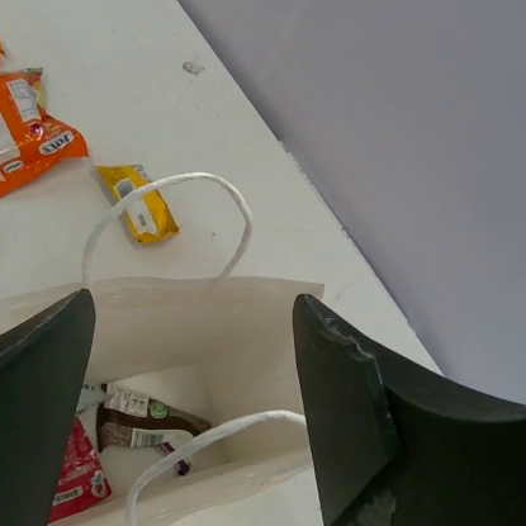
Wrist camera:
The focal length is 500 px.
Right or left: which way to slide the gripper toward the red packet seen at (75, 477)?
The red packet seen at (75, 477) lies to the gripper's left.
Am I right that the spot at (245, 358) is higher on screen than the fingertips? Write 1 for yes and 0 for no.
0.
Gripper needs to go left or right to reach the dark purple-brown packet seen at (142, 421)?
To center on the dark purple-brown packet seen at (142, 421), the arm must translate left.
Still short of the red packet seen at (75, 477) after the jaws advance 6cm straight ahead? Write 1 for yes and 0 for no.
0
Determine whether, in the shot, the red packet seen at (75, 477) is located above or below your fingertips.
In the shot, the red packet seen at (75, 477) is below the fingertips.
